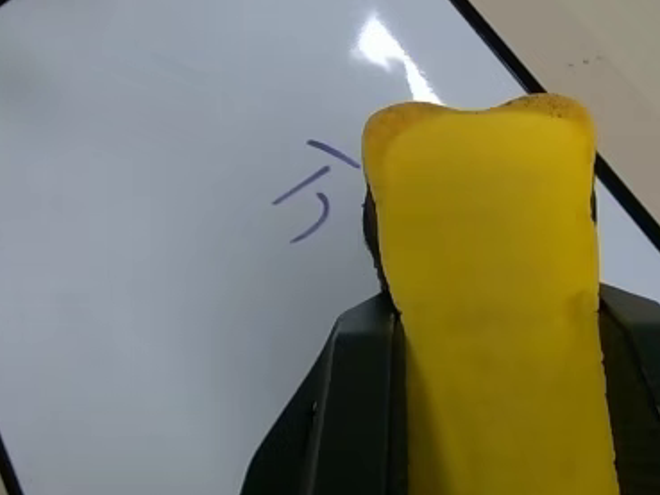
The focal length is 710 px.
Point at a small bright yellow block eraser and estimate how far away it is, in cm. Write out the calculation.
Pixel: (482, 192)
Endpoints: (406, 365), (600, 350)
Span in the image = √((600 - 406)² + (365 - 350)²) = 195 px
Real span ≈ 2.3 cm
Depth = focal length · real span / span in the image = 710 · 2.3 / 195 = 8.4 cm
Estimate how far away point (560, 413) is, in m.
0.081
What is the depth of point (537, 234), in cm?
8.6
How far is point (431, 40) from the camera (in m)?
0.230
